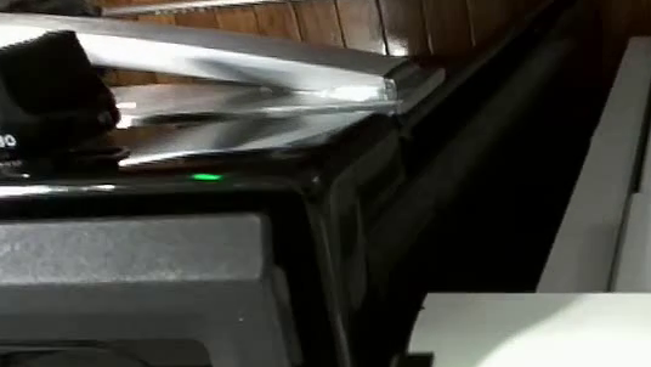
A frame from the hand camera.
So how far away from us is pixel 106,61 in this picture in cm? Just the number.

42.6

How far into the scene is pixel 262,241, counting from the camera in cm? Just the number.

24.4

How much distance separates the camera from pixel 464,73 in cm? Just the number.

47.0

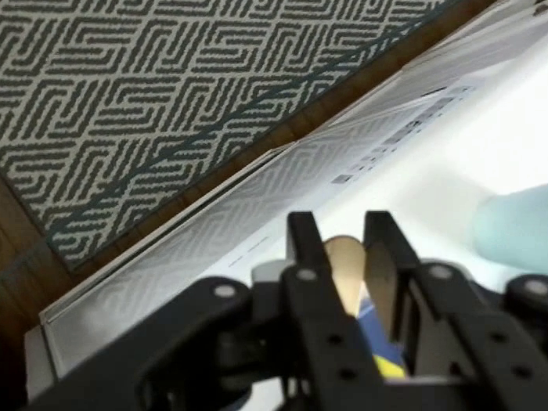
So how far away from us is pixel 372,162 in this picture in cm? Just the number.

50.1

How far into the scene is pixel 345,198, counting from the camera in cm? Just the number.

44.3

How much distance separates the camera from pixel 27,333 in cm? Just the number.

106.4

